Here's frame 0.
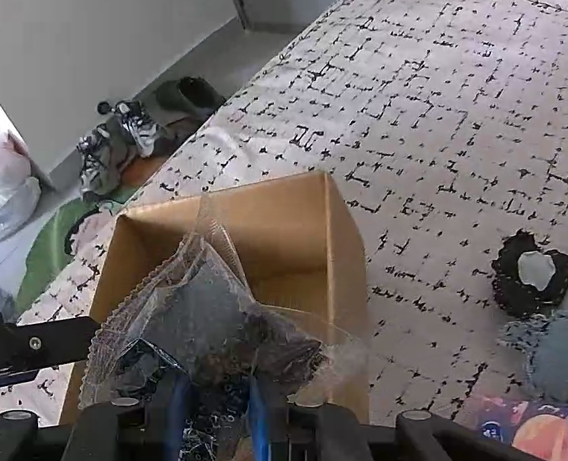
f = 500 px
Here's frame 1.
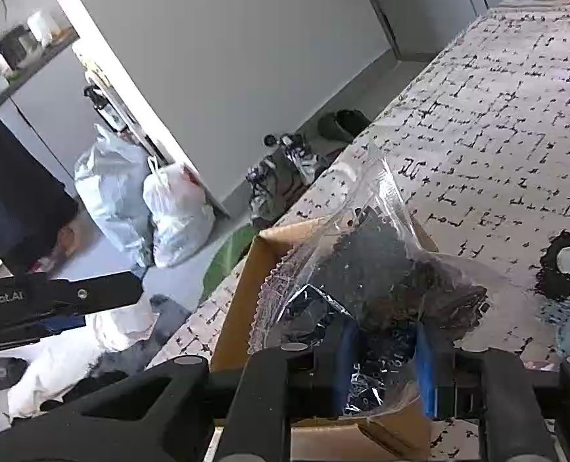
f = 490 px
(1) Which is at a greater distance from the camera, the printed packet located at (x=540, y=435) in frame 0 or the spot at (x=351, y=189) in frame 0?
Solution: the spot at (x=351, y=189) in frame 0
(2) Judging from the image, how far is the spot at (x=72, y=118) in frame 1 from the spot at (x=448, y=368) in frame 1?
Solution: about 265.0 centimeters
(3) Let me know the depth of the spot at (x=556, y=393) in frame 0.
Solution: about 25.0 centimeters
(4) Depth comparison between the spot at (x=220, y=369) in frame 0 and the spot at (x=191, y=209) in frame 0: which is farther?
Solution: the spot at (x=191, y=209) in frame 0
